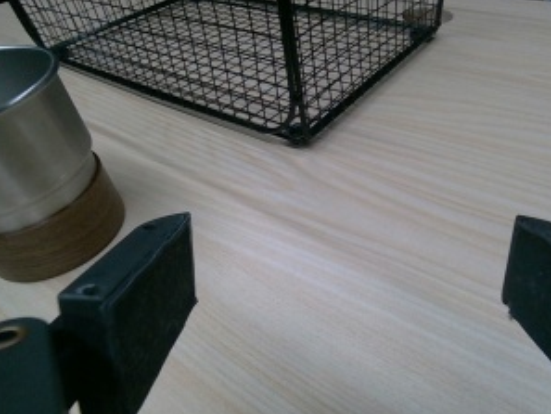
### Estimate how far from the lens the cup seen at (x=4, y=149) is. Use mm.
159 millimetres.

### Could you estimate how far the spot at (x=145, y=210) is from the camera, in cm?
23.3 centimetres.

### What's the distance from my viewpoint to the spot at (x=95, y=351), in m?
0.064 metres.

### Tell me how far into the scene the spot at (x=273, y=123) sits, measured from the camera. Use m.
0.276 metres.

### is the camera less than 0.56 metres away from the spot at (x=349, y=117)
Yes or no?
Yes.

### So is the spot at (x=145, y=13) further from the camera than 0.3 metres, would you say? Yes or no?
Yes.

